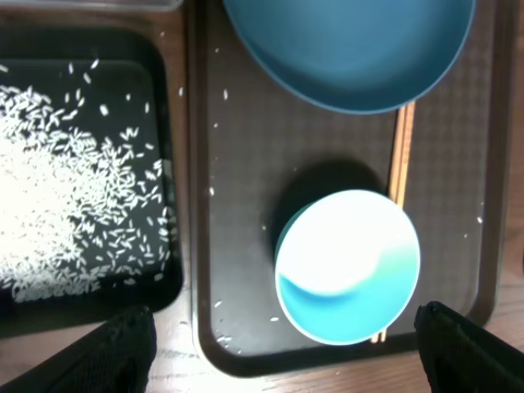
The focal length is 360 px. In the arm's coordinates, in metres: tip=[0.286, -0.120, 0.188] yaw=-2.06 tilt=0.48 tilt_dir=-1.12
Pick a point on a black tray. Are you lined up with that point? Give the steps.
Black tray: pixel (282, 152)
Going straight down, the gripper lands at: (208, 221)
Error right in the image ≈ 0.059 m
Error up in the image ≈ 0.055 m
Image right, in the arm's axes = (cos(yaw), sin(yaw)) = (cos(-2.06), sin(-2.06)) = (-0.470, -0.883)
Image up, in the arm's axes = (-sin(yaw), cos(yaw)) = (0.883, -0.470)
Move = error right × image right + error up × image up = 0.059 × (-0.470, -0.883) + 0.055 × (0.883, -0.470) = (0.021, -0.078) m
Target = tip + move = (0.286, -0.120) + (0.021, -0.078) = (0.307, -0.198) m
Distance to move = √(0.021² + (-0.078)²) = 0.081 m
Lined up (within 0.02 m)? 0.081 ≥ 0.02, so no
